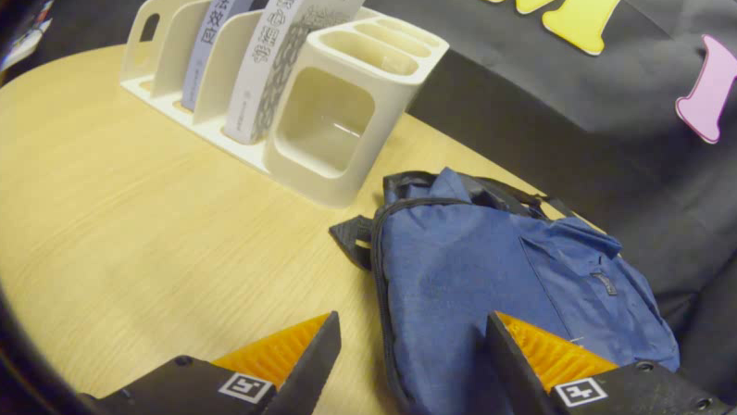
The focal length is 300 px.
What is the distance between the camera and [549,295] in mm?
212

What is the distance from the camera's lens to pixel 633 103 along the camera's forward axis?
0.39m

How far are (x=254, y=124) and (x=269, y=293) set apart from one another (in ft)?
0.58

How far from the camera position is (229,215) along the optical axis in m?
0.21

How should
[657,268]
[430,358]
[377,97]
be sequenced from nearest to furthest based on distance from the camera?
1. [430,358]
2. [377,97]
3. [657,268]

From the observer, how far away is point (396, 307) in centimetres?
16.3

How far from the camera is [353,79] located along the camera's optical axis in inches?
7.65

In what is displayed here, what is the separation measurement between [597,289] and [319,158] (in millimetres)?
328

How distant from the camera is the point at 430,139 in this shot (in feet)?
1.83

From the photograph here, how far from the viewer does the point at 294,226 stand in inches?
9.33

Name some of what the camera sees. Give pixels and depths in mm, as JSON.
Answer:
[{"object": "blue schoolbag", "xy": [491, 275], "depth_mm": 210}]

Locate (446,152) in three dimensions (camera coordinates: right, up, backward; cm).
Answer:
(14.7, 11.9, -53.5)

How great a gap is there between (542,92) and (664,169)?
372 mm

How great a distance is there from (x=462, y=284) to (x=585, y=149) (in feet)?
1.75

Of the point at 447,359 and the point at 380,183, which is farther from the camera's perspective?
the point at 380,183

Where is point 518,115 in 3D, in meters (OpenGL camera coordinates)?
(0.307, 0.217, -0.524)

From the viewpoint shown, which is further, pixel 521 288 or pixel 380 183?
pixel 380 183

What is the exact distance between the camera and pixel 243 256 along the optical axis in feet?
0.64
